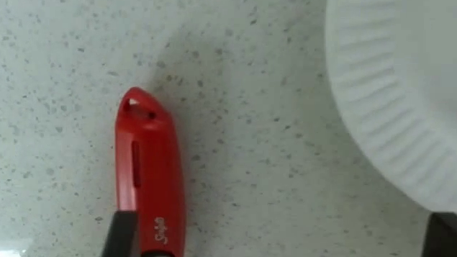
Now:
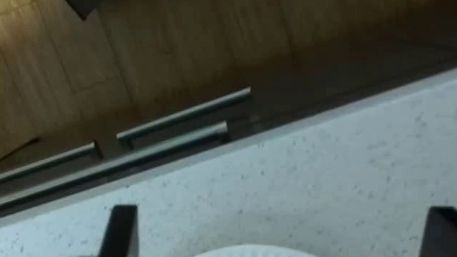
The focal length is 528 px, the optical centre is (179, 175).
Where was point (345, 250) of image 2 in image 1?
out of view
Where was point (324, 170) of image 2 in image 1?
out of view
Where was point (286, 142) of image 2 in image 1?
out of view
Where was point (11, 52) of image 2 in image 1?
out of view
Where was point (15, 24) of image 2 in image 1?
out of view
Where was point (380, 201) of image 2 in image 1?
out of view
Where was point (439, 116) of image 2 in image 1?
out of view
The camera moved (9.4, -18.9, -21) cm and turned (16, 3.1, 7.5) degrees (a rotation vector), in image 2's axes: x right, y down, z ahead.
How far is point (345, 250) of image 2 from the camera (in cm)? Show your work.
In image 1: out of view, so can't triangulate
Depth by eye ≈ 41.2 cm
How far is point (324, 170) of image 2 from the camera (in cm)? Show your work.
In image 1: out of view, so can't triangulate
Depth by eye ≈ 39.5 cm
